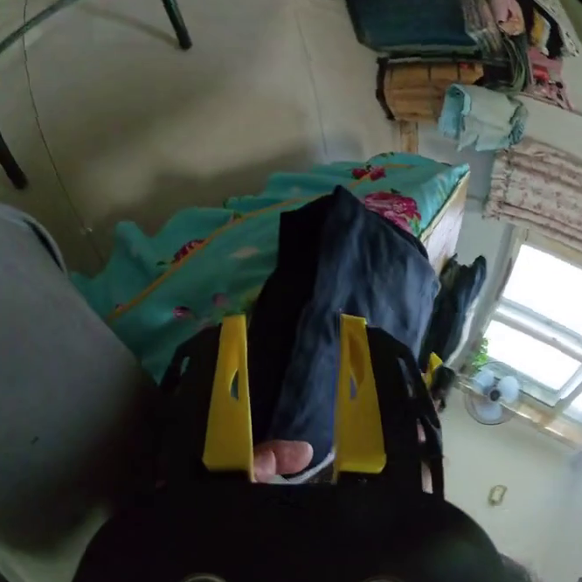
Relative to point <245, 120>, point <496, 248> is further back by 102.6 centimeters.
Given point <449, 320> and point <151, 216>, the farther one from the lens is point <449, 320>.
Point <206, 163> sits 68.3 centimeters from the camera.
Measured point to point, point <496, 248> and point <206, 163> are 237.1 centimeters apart.
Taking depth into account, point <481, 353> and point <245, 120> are 318.3 centimeters apart.
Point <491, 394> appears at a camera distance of 185.1 centimeters.
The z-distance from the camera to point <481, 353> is 234.5 centimeters.
